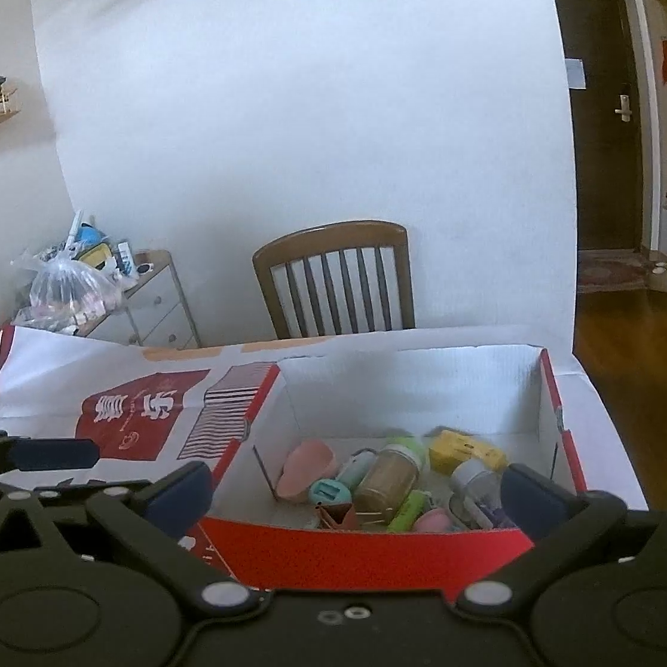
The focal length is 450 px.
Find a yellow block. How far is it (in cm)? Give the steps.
Pixel: (449, 449)
Edge pixels: (429, 453), (499, 449)
Size in pixels = √((499 - 429)² + (453 - 449)²) = 70 px
Physical size ≈ 6.9 cm
Depth = focal length × physical size / size in pixels = 450 × 6.9 / 70 = 44.4 cm
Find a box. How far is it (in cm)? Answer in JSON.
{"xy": [230, 406], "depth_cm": 59.2}
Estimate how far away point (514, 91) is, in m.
1.021
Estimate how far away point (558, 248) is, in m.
1.250
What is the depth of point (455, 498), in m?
0.385
